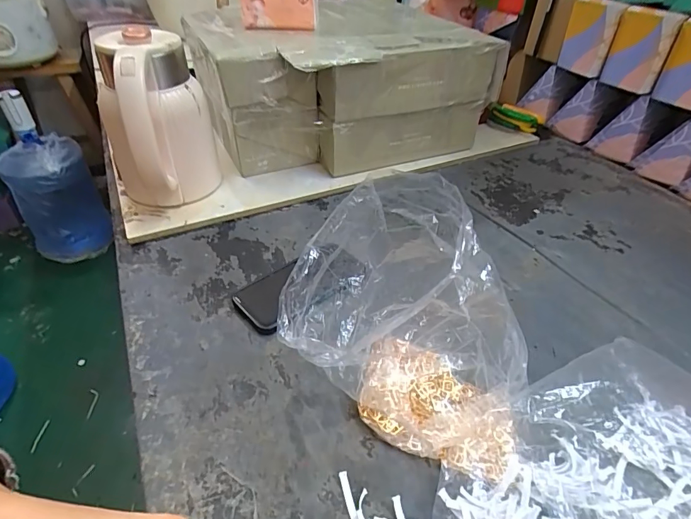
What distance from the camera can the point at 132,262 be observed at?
1.846 feet

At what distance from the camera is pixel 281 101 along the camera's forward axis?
64.6 centimetres

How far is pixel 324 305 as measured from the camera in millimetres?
331

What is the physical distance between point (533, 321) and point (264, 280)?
338 millimetres

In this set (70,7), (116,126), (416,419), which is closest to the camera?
(416,419)

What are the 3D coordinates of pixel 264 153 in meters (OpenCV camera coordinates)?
(-0.140, -0.182, 0.709)

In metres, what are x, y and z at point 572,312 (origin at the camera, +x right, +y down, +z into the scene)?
(0.278, 0.065, 0.503)

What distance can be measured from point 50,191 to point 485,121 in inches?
59.03

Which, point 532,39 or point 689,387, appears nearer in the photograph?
point 689,387

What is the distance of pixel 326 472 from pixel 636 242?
560 millimetres

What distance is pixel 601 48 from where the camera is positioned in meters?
0.730

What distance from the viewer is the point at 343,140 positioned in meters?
0.680

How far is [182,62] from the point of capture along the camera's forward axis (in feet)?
1.965

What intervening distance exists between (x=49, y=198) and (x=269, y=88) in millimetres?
1288

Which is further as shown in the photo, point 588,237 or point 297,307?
point 588,237

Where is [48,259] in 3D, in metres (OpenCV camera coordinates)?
(-1.213, 0.001, 1.677)

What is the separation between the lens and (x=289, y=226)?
635mm

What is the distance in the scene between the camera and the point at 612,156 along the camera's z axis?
2.585ft

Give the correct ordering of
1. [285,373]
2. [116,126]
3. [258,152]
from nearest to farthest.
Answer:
1. [285,373]
2. [116,126]
3. [258,152]

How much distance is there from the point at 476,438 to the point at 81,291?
170.2cm

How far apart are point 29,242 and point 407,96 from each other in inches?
71.71

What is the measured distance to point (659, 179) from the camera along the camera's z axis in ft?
2.375

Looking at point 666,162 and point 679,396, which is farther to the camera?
point 666,162
